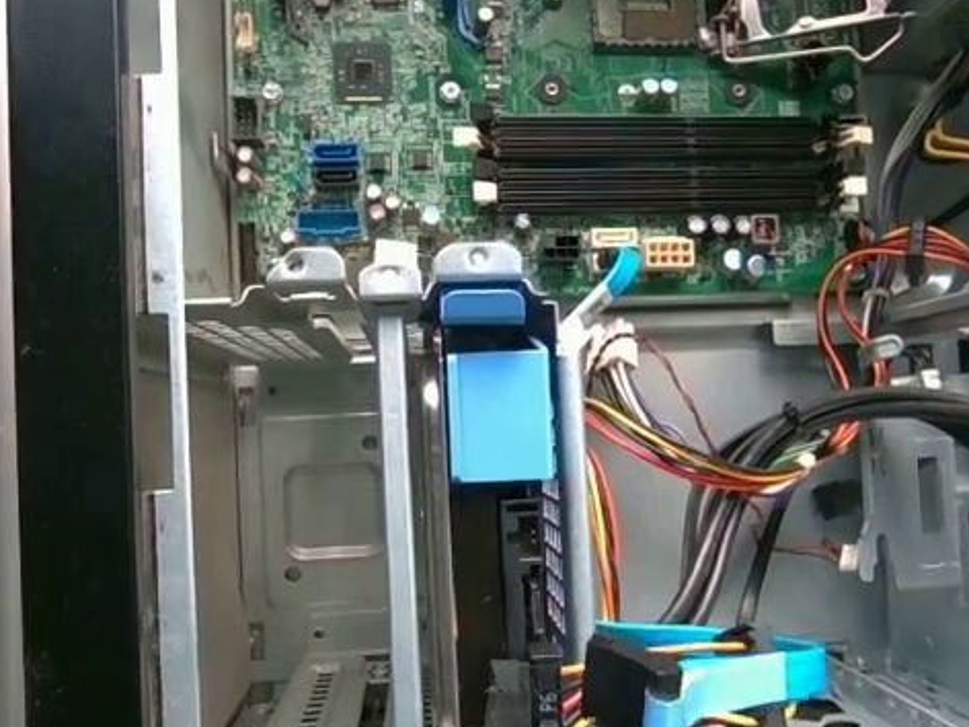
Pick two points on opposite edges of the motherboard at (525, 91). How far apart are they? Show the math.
Physical size ~ 24.4 cm
Opposite edges: (233, 91), (855, 91)
Size in the image = 855 - 233 = 622 px
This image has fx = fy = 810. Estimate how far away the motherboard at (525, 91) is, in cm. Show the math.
Distance = focal length * physical size / size in the image = 810 * 24.4 / 622 = 31.8 cm
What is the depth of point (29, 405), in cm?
13.7
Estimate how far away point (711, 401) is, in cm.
33.1
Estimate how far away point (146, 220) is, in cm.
14.7
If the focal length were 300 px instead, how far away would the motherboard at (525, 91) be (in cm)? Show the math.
Distance = focal length * physical size / size in the image = 300 * 24.4 / 622 = 11.8 cm
